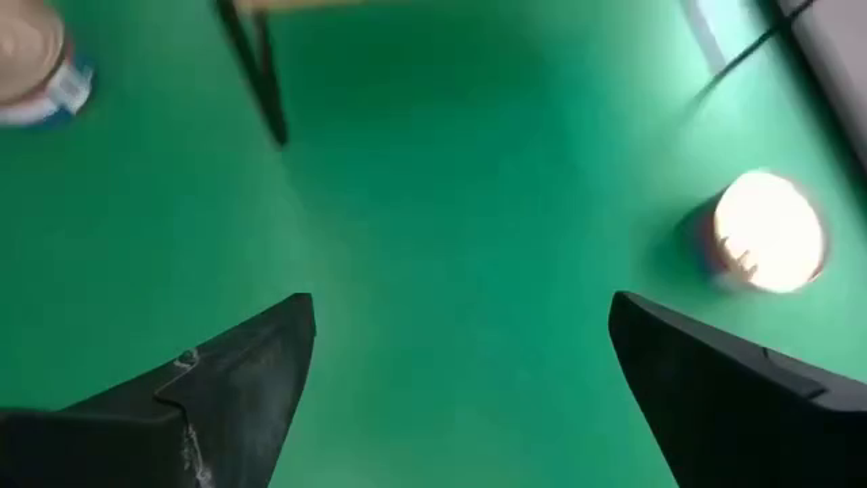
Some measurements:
Prompt: You're looking through the wrist camera. How would you move to aim straight at the can near (46, 73)? In cm, please. Return JSON. Positive means right and up.
Response: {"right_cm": -26.2, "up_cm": 5.8}

Prompt: how far in front of the tool tip is the can near (46, 73), along the approach
In cm, please. Return JSON.
Response: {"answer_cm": 20.8}

